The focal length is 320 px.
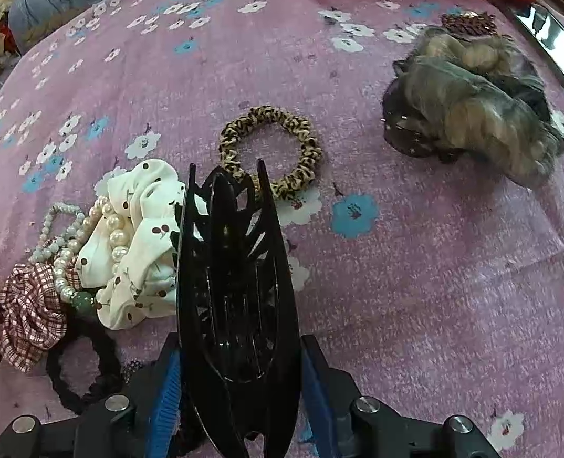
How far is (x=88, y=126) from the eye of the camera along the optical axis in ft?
0.773

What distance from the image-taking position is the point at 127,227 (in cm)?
15.4

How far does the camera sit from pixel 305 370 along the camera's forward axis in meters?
0.095

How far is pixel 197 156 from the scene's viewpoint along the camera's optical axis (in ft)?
0.613

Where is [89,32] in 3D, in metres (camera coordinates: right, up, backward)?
(-0.276, 0.310, -0.359)

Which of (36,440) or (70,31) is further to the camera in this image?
(70,31)

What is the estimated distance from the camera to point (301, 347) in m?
0.105

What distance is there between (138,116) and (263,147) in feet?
0.375

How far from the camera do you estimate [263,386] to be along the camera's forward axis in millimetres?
96

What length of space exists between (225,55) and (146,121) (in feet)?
0.266

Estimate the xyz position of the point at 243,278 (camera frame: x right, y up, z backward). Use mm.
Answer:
(-13, -17, -111)

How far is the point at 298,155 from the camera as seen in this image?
0.171 metres

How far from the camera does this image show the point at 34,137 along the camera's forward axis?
263mm

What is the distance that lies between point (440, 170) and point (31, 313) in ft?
0.752

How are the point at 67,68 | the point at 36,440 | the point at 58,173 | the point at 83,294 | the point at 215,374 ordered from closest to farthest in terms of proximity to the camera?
the point at 36,440 → the point at 215,374 → the point at 83,294 → the point at 58,173 → the point at 67,68

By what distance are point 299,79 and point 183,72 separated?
10.0 centimetres

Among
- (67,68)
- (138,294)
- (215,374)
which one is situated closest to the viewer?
(215,374)

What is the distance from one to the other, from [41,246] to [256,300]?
0.615 ft

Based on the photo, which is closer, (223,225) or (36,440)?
(36,440)

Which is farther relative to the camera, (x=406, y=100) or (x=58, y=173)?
(x=58, y=173)

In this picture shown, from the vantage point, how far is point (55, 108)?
0.275 m

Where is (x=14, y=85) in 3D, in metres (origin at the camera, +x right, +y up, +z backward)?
(-0.450, 0.269, -0.376)
